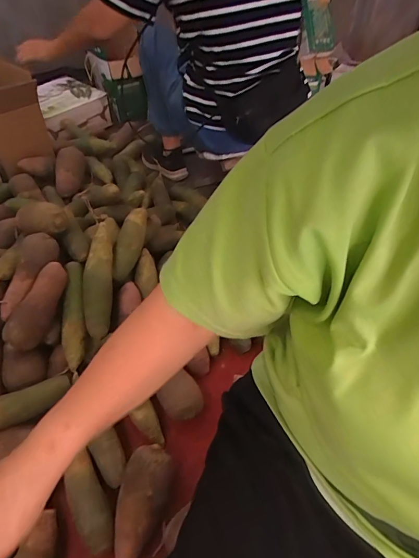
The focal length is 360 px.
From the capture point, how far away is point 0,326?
2.608 feet

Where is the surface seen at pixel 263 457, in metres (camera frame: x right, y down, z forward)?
(0.052, 0.172, 0.349)

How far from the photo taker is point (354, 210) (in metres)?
0.191

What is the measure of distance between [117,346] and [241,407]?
6.60 inches

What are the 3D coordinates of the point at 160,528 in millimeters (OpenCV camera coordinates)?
(-79, 404, 587)

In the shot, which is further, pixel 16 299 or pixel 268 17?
pixel 268 17

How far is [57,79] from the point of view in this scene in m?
1.650

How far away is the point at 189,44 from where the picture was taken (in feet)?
3.071

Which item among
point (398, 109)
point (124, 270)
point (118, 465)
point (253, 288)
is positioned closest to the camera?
point (398, 109)

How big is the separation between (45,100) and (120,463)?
1.463 m

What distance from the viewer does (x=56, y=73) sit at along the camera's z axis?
167.1 cm

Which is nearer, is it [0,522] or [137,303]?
[0,522]

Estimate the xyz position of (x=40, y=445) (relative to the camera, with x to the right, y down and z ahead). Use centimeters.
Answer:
(-14.1, 13.9, 30.3)

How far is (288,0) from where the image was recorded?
0.887m

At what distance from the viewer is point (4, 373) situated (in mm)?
675

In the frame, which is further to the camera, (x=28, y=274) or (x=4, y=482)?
(x=28, y=274)

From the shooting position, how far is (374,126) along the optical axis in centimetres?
17.5

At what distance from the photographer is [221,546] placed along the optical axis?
30.4cm

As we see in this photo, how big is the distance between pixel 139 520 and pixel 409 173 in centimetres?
61.7

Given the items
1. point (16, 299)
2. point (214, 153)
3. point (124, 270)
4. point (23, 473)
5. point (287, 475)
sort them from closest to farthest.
point (23, 473) → point (287, 475) → point (16, 299) → point (124, 270) → point (214, 153)

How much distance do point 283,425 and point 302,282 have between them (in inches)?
7.36

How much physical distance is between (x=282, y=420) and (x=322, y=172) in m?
0.253

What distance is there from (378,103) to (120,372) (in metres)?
0.284
